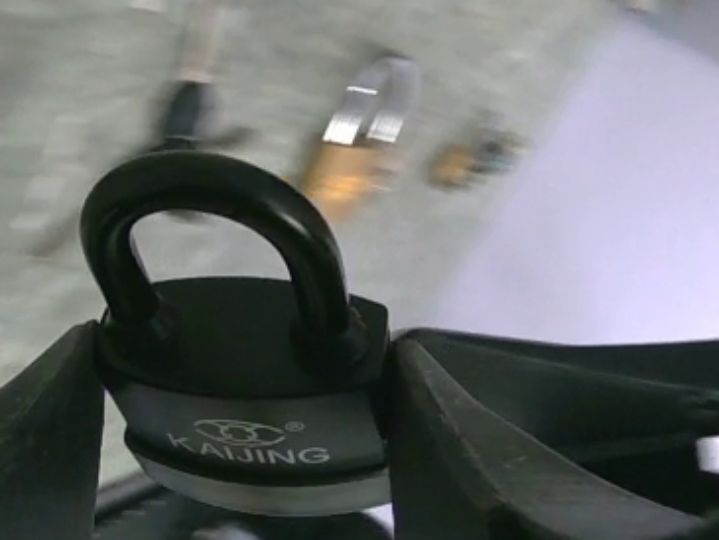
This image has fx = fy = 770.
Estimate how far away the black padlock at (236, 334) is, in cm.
13.4
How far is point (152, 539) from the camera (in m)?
0.529
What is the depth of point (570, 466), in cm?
8.8
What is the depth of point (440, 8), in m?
0.415
